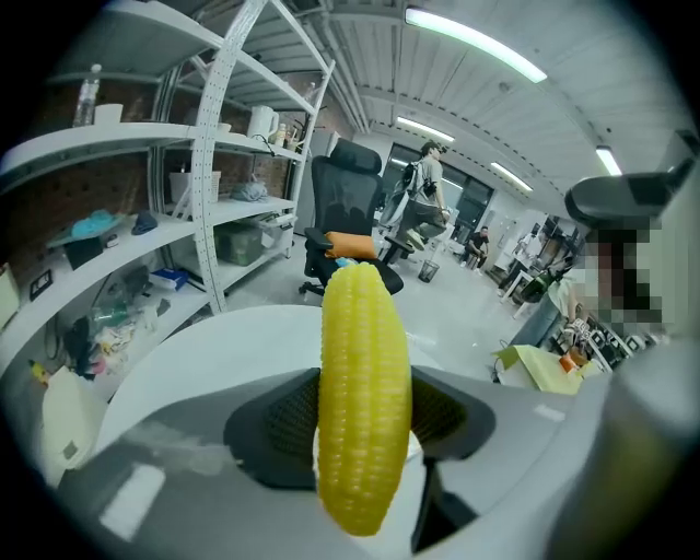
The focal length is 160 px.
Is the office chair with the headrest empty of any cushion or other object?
No, there is an orange-brown object on the chair.
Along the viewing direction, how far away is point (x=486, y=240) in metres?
3.44m.
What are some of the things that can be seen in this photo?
There is a yellow corn cob, a black office chair, white metal shelves, a water bottle, ceiling lights and some people.
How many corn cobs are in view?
One corn cob.
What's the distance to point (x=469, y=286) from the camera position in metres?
2.70m.
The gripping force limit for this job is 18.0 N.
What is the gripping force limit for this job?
The gripping force limit is 18.0 N.
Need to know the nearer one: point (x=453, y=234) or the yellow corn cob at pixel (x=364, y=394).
The yellow corn cob at pixel (x=364, y=394).
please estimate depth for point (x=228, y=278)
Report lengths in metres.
0.93m.
